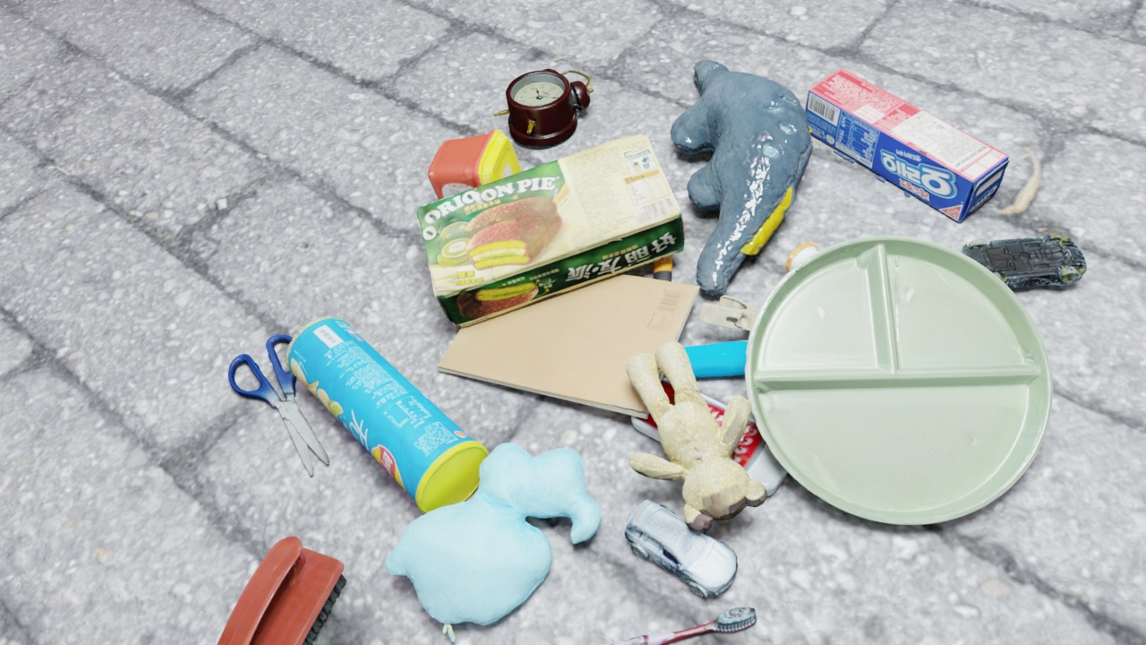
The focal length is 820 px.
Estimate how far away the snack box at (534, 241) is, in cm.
79.2
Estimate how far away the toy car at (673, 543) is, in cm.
62.4
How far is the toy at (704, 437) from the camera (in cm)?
64.8
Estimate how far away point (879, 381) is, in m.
0.634
